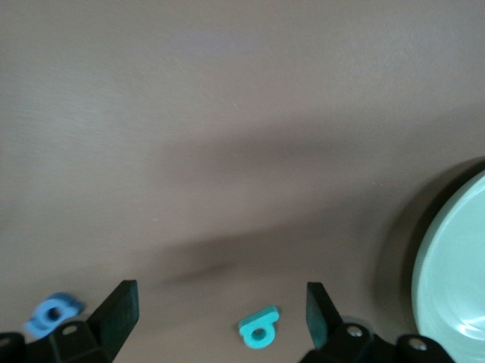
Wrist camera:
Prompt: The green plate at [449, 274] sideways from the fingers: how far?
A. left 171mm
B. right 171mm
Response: B

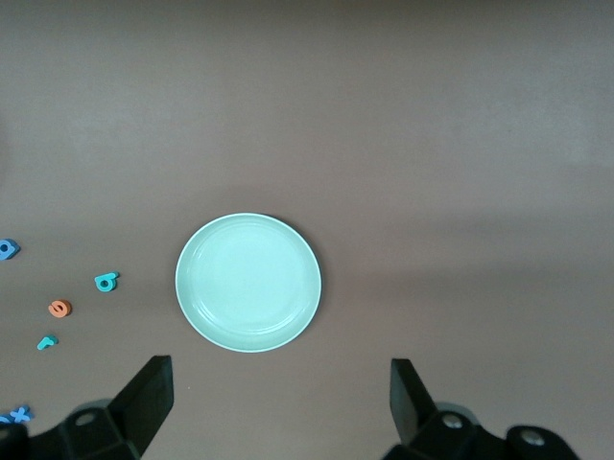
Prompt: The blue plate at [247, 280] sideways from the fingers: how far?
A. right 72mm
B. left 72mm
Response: B

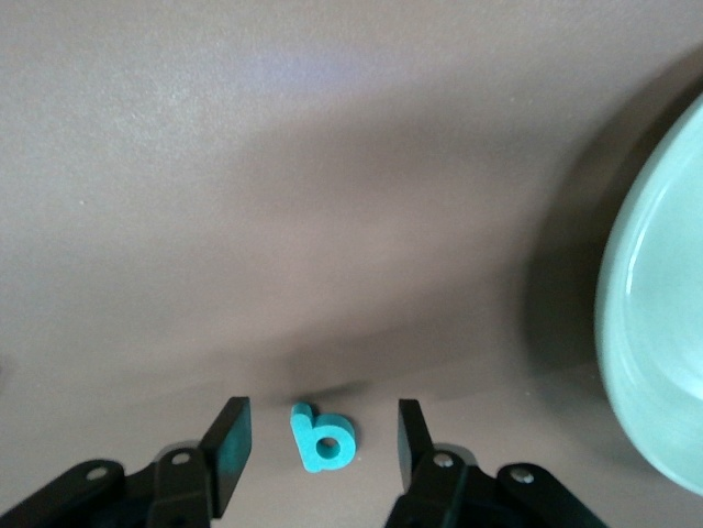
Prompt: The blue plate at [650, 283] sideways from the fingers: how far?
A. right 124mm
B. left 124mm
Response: A

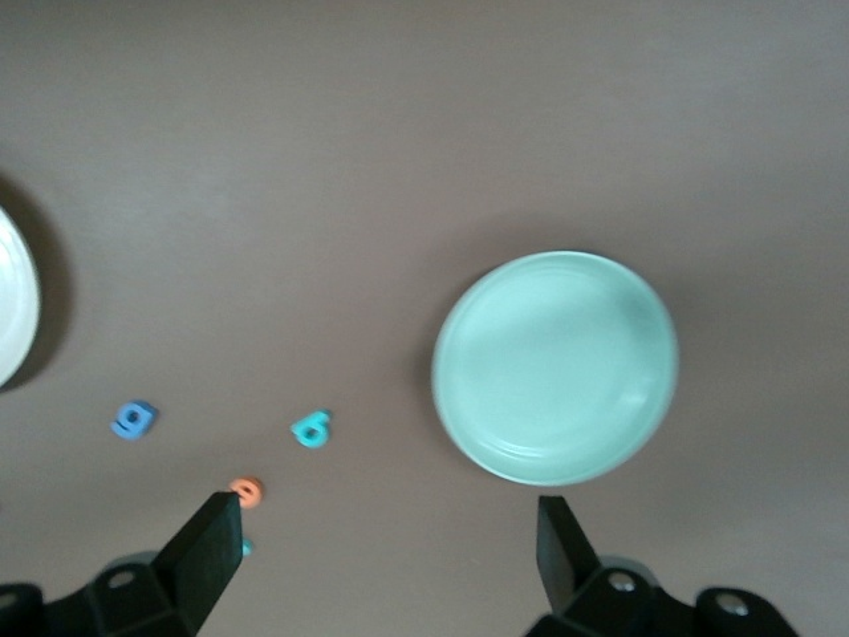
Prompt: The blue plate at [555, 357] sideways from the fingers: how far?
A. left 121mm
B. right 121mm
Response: B

